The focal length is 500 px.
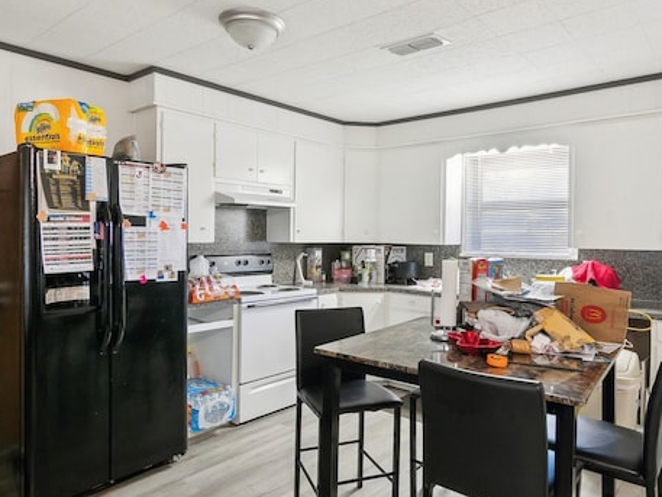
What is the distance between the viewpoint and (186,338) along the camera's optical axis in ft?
9.74

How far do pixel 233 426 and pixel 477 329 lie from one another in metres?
2.16

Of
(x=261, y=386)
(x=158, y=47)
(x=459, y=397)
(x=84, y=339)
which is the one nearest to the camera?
(x=459, y=397)

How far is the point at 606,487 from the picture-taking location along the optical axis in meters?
1.99

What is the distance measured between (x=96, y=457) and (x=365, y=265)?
9.17 feet

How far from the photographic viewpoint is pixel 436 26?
262cm

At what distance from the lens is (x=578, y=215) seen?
3.61 metres

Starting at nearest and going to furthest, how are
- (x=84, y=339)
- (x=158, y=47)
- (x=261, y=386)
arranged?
1. (x=84, y=339)
2. (x=158, y=47)
3. (x=261, y=386)

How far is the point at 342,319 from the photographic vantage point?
102 inches

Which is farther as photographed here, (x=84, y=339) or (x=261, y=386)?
(x=261, y=386)

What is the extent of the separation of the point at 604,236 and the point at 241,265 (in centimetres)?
274

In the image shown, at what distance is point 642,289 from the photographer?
137 inches

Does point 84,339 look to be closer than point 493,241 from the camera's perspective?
Yes

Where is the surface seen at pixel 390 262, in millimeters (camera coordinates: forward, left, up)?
(4866, -581, -142)

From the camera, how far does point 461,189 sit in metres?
4.43

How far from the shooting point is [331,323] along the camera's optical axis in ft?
8.37

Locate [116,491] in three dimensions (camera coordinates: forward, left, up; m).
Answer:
(2.64, 1.11, -1.26)

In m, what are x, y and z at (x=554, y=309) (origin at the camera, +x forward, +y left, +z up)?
(1.89, -0.85, -0.23)

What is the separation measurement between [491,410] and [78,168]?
7.06 ft

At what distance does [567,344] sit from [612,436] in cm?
37

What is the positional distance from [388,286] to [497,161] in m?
1.40

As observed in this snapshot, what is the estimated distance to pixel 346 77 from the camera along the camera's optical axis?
3477 millimetres

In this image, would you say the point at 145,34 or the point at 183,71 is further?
the point at 183,71
